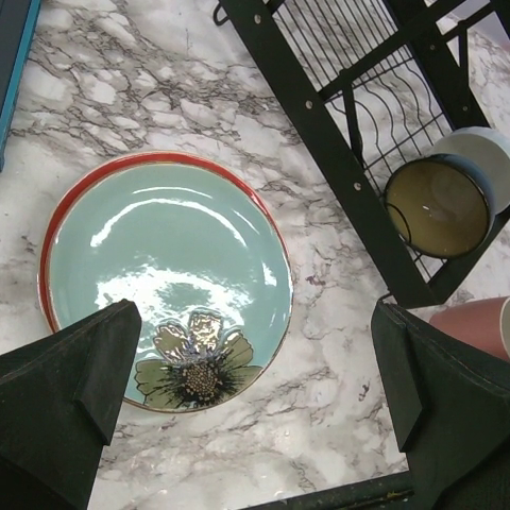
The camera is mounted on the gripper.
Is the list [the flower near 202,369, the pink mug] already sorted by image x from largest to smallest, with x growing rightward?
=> No.
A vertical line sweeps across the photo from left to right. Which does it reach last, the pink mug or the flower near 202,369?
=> The pink mug.
